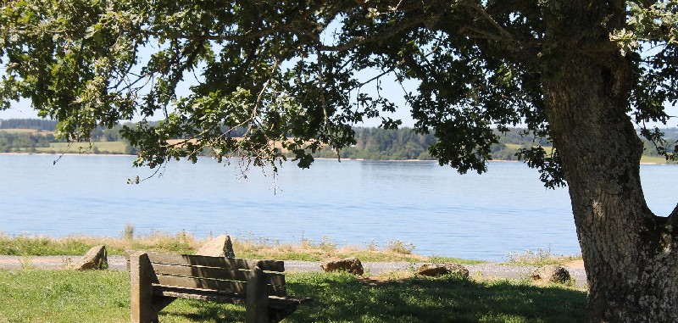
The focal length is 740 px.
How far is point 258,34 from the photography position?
873 centimetres

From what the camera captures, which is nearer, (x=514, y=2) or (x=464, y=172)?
(x=514, y=2)

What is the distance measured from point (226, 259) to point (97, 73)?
8.20 feet

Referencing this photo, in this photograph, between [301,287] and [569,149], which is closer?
[569,149]

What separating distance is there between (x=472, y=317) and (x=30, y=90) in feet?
20.2

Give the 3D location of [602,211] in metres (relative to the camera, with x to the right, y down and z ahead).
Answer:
(2.96, 0.56, 8.33)

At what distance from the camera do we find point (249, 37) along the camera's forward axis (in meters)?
8.81

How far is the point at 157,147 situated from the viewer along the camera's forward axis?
321 inches

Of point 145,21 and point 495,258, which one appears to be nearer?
point 145,21

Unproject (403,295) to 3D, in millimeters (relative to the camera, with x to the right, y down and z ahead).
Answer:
(999, 2063, 11414)

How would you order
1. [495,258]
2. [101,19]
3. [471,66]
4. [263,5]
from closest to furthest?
[101,19]
[263,5]
[471,66]
[495,258]

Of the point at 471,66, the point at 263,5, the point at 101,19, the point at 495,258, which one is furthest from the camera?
the point at 495,258

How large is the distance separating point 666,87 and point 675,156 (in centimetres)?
107

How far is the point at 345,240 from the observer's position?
35125mm

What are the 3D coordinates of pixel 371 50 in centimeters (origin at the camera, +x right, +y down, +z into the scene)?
(46, -157, 1047)

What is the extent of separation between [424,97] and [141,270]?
18.0ft

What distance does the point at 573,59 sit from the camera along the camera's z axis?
8430 mm

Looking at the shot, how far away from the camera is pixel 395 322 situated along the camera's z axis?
936cm

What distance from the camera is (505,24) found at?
10.1 m

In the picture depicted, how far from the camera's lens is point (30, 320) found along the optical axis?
8.73 m

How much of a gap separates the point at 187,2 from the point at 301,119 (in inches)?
70.8

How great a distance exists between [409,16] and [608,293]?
4.05m

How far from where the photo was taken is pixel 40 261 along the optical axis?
1759cm
